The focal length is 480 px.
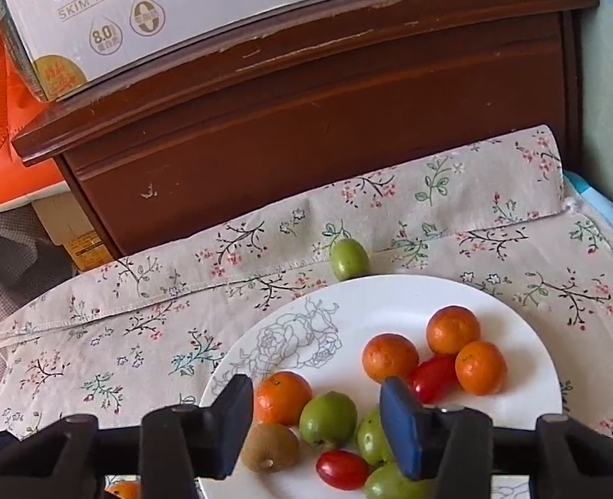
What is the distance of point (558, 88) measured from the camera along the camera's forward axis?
35.1 cm

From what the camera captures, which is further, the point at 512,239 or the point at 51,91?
the point at 51,91

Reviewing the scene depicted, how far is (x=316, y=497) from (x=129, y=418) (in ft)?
0.504

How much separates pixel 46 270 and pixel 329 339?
475 millimetres

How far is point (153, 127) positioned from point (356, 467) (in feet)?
0.950

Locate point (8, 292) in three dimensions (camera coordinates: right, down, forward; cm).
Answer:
(-38.6, 5.0, 53.3)

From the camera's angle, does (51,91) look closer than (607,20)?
No

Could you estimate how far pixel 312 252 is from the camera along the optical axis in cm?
38.7

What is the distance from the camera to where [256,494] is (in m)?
0.224

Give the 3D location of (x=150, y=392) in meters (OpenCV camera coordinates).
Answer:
(-0.110, 0.100, 0.315)

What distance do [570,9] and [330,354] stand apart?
32.5 cm

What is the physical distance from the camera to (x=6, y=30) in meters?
0.355

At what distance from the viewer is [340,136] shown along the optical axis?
37.3 centimetres

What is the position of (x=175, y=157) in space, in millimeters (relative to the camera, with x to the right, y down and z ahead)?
(-107, -76, 378)

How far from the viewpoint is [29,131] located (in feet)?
1.120

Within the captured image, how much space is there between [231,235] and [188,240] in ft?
0.128

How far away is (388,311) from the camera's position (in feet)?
1.012

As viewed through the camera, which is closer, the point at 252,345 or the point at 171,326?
the point at 252,345

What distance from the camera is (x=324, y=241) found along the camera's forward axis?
384 mm

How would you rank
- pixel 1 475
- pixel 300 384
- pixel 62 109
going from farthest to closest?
1. pixel 62 109
2. pixel 300 384
3. pixel 1 475

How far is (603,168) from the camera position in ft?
1.183

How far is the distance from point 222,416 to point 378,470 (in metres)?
0.132

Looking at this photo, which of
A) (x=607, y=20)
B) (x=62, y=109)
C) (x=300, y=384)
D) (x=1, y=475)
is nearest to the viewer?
(x=1, y=475)
